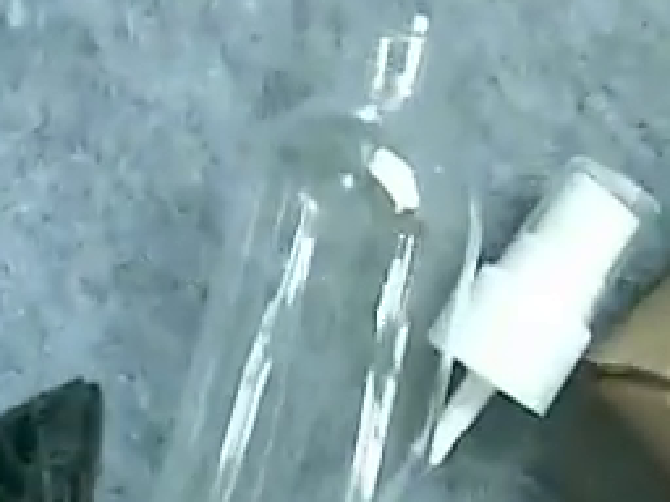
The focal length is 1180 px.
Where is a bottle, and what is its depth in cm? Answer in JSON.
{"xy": [297, 430], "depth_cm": 21.1}
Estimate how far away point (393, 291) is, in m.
0.213
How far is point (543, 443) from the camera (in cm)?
21.1
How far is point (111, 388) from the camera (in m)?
0.212
